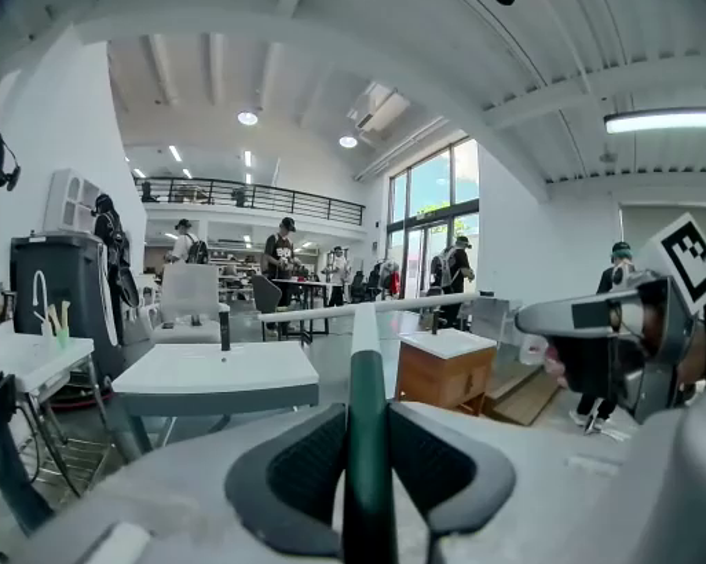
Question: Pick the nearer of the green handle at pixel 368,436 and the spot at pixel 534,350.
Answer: The green handle at pixel 368,436

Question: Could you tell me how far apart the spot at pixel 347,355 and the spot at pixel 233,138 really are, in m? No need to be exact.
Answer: ~6.94 metres

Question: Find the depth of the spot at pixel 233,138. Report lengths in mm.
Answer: ~5186 millimetres

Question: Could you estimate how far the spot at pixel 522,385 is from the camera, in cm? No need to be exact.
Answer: ~167 centimetres

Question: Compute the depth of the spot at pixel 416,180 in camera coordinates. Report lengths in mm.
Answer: ~5449 millimetres

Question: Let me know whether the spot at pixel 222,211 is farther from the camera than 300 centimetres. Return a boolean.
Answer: True

